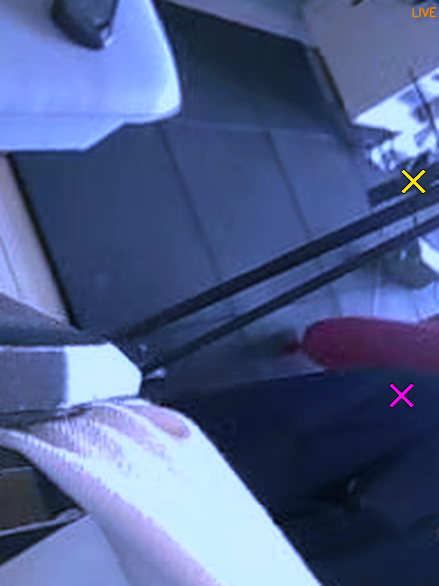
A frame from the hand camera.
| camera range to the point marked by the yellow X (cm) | 84 |
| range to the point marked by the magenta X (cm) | 78 |
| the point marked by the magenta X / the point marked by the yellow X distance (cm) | 20 |
